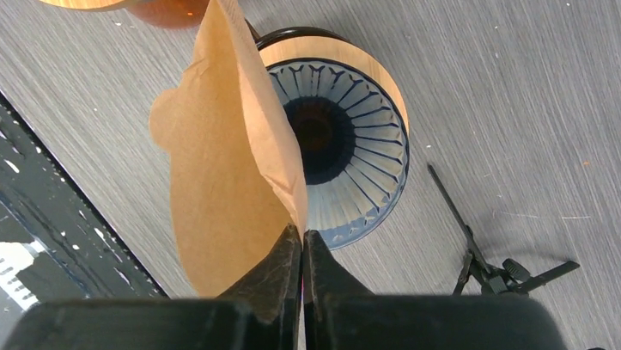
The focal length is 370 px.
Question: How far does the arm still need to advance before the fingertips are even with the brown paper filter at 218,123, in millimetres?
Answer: 24 millimetres

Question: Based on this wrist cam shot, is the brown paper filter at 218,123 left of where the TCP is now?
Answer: yes

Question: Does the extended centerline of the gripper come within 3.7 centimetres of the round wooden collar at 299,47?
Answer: yes

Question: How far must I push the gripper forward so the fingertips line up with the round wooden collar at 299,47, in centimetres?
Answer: 11.5 centimetres

